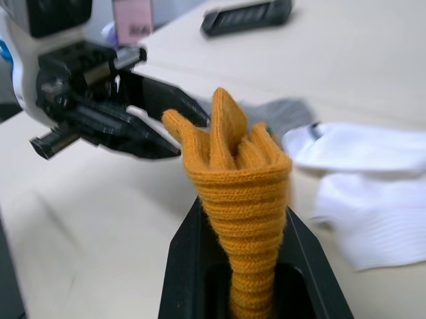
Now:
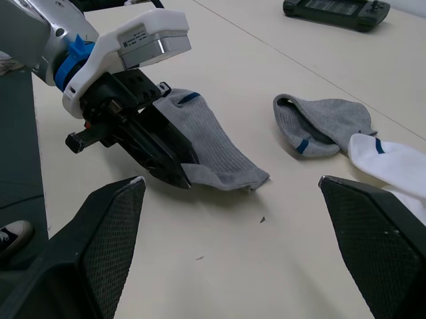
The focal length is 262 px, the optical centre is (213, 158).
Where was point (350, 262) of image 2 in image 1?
on the gripper
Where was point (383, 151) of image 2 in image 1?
[318, 137]
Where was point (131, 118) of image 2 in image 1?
moved
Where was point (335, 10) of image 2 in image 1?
[246, 21]
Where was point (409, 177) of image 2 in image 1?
[346, 154]
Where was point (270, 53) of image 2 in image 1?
[200, 80]
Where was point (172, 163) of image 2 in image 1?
moved
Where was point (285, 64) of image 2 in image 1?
[216, 85]
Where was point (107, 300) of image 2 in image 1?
on the gripper
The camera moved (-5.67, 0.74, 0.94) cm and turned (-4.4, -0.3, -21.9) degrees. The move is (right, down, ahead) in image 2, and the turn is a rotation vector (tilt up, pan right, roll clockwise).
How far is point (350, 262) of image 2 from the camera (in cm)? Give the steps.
In image 1: it moves with the camera, so can't triangulate
Depth by eye ~ 8.3 cm
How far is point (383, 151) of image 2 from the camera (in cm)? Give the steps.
In image 1: (318, 137)
Lens distortion: small
Corrected for the turn = (318, 137) rotated by (4.4, 0.3, 21.9) degrees = (324, 158)
Parallax in x = 324 - 383 = -59 px
Pixels from centre = 324 - 213 = 111 px
Depth = (focal length * move right - pixels from centre * move ahead) / parallax = (262 * (-5.67) - 111 * 0.94) / (-59) = (-1485.54 - 104.34) / (-59) = -1589.88 / (-59) = 26.9 cm
